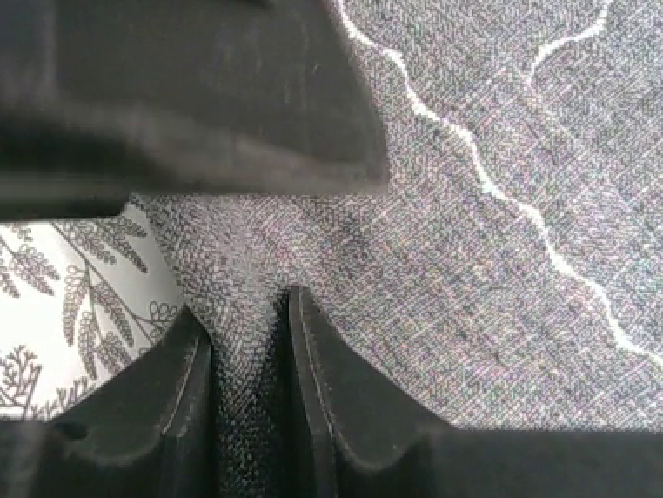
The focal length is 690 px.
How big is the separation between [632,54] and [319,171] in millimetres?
110

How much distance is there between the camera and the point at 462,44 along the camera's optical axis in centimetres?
15.7

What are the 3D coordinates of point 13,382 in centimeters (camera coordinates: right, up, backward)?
(-7.1, -3.0, -14.8)

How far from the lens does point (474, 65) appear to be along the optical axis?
15.7 centimetres

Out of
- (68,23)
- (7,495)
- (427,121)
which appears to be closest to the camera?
(7,495)

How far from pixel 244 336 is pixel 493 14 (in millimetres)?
92

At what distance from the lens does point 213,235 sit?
135 mm

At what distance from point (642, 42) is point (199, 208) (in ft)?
0.361

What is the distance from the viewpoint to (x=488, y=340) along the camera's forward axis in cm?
15.7

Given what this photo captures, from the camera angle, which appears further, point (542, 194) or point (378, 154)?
point (542, 194)

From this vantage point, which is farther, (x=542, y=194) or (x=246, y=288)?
(x=542, y=194)

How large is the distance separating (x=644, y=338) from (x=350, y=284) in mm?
69

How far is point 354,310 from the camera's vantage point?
15.2 cm

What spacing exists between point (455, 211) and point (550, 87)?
0.120 feet

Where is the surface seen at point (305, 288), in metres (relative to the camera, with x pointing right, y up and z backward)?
(-0.006, -0.008, -0.144)

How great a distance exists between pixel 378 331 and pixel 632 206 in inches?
2.61

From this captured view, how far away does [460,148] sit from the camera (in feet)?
0.511

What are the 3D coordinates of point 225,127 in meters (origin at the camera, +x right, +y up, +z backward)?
(-0.011, 0.013, -0.071)

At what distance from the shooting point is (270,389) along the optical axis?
141 mm

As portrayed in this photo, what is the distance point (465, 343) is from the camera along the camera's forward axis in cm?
15.6

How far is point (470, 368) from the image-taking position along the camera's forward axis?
0.156 meters

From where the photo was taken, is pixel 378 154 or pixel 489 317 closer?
pixel 378 154

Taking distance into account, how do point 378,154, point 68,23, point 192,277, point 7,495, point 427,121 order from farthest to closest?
point 427,121
point 192,277
point 378,154
point 68,23
point 7,495
